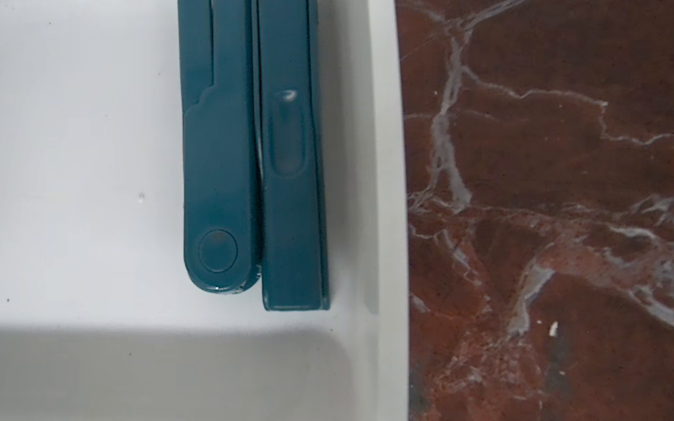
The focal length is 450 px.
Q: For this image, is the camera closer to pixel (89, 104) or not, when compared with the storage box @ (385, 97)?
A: No.
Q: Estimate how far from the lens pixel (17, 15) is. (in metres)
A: 0.223 metres.
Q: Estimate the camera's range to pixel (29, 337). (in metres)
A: 0.196 metres.
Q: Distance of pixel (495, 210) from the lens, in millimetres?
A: 217 millimetres.
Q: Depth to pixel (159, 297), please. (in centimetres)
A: 20.2 centimetres.
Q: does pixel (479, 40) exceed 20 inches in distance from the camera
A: No.
